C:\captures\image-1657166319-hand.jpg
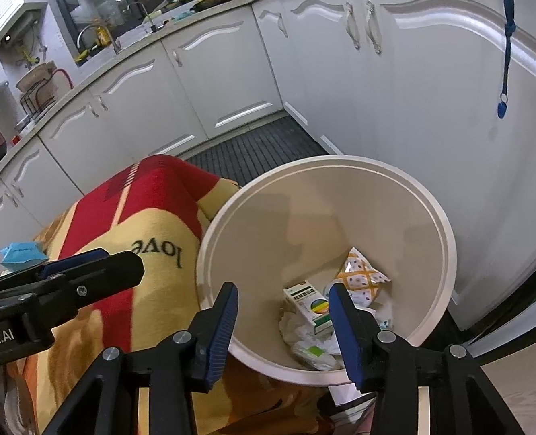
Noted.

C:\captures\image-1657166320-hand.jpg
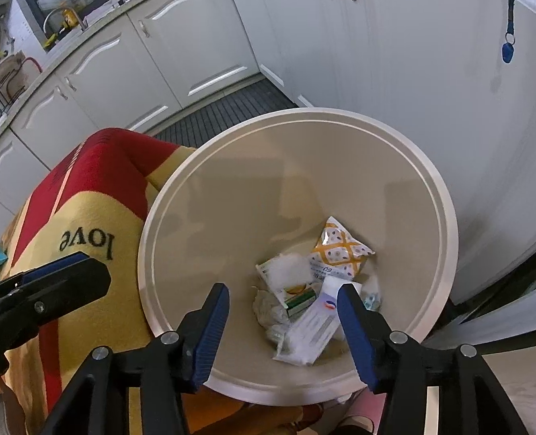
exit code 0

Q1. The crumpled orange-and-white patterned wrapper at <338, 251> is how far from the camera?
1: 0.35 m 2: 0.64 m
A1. 1: 0.35 m

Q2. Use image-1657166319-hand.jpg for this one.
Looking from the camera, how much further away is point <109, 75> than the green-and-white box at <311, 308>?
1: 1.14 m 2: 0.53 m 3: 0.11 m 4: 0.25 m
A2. 2: 0.53 m

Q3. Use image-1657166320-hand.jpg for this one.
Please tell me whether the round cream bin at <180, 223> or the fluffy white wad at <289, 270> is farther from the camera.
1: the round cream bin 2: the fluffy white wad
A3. 2: the fluffy white wad

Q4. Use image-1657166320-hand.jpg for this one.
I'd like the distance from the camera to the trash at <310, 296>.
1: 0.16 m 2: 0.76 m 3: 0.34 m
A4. 3: 0.34 m

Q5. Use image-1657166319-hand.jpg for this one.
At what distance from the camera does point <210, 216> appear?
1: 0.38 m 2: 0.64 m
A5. 1: 0.38 m

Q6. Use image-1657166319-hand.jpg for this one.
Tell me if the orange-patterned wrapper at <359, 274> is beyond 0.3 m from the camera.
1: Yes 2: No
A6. 1: Yes

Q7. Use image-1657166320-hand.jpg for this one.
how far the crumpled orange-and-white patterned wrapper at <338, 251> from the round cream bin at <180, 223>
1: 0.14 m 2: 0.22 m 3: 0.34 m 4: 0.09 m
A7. 2: 0.22 m

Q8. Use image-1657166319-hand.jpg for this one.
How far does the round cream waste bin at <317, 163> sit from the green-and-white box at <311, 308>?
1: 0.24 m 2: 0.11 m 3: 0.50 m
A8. 1: 0.24 m

